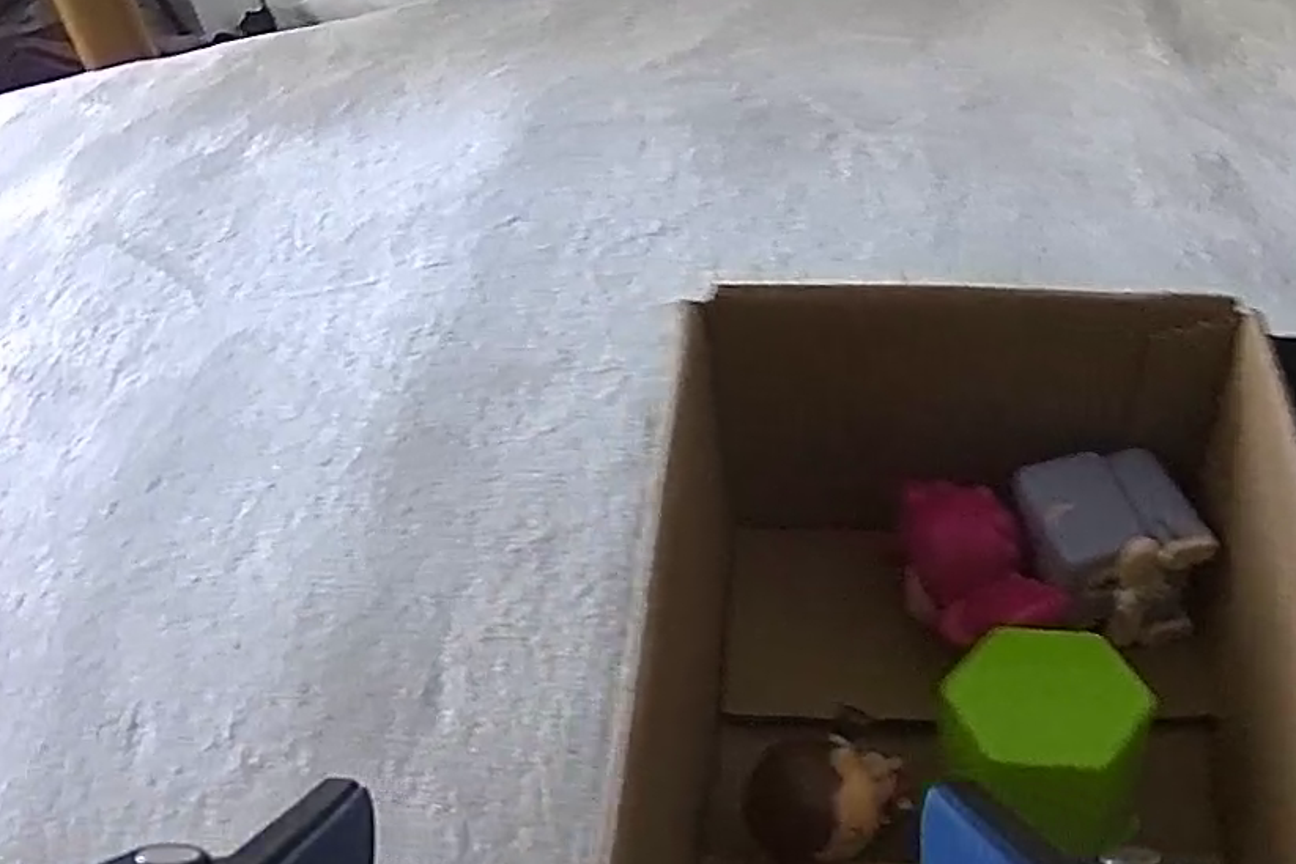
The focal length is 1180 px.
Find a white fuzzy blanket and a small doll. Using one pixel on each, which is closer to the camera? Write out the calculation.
White fuzzy blanket: pixel (68, 474), depth ≈ 45.5 cm
Small doll: pixel (821, 793), depth ≈ 26.8 cm
Comparison: 26.8 < 45.5
Closer: small doll
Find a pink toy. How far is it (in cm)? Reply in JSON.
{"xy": [961, 539], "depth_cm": 30.0}
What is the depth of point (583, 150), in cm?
54.9
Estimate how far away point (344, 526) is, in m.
0.40
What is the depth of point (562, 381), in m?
0.43
